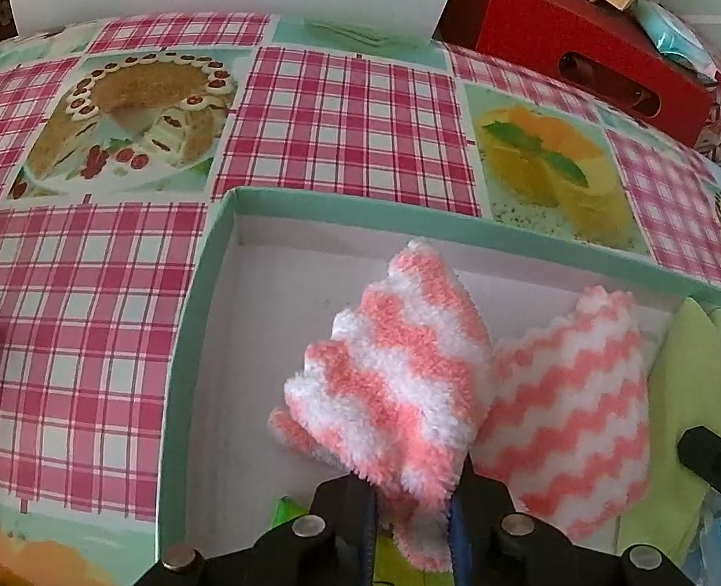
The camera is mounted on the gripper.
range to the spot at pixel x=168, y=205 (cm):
16
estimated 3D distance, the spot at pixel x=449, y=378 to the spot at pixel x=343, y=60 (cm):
21
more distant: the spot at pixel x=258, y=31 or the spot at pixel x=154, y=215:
spot at pixel x=258, y=31
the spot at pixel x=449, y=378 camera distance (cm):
9
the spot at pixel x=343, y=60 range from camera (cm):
23
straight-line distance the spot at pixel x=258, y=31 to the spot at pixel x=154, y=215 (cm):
15
